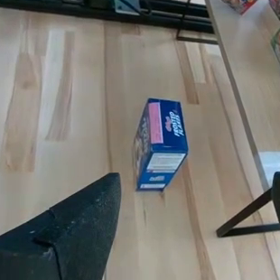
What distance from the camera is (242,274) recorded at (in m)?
0.38

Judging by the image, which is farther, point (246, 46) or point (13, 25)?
point (13, 25)

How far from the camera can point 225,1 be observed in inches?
17.36

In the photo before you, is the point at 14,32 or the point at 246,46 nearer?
the point at 246,46

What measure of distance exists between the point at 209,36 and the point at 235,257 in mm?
456

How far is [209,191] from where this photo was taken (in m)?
0.43

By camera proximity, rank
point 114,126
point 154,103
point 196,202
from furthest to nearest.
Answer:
point 114,126 → point 196,202 → point 154,103

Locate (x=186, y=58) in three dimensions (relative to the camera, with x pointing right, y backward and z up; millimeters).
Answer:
(94, -580, 164)

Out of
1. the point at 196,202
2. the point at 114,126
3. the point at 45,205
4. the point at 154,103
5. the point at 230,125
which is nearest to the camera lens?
the point at 154,103

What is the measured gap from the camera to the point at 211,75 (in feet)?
1.86

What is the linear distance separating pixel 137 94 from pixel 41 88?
0.15 m

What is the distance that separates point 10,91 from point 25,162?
0.12 metres

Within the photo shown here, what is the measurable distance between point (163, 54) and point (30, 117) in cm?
27.6

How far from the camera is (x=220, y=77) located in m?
0.57

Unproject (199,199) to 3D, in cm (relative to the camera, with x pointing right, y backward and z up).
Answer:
(8.8, -42.4, -8.8)

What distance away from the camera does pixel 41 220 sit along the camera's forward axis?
7.2 cm

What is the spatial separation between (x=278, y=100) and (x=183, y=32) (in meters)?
0.34

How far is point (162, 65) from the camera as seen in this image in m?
0.56

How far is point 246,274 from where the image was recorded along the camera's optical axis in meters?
0.38

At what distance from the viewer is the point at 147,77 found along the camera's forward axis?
0.53 m

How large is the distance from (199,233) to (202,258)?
0.03 m

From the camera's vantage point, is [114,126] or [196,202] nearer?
[196,202]

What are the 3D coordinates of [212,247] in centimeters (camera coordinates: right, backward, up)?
(9.9, -39.0, -14.7)
